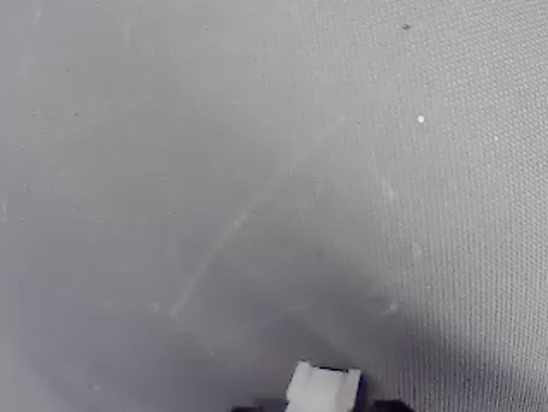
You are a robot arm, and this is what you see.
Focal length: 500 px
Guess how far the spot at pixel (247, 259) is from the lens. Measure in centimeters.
8.6
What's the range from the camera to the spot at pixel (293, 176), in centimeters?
8.2
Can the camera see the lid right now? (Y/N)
N
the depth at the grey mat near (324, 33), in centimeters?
7.7
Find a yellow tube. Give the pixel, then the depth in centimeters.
not in this picture
